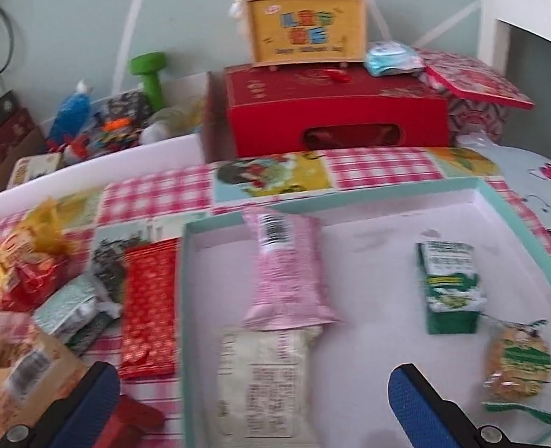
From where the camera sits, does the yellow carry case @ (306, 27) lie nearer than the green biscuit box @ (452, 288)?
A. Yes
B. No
B
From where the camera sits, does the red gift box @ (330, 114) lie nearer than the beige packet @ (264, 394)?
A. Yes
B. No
B
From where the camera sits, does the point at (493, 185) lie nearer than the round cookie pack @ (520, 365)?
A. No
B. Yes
A
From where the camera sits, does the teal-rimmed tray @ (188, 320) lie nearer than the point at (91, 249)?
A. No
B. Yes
B
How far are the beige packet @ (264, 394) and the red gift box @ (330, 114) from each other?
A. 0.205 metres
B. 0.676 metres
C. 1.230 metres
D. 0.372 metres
D
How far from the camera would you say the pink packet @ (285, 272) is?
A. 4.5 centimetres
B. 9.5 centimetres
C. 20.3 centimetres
C
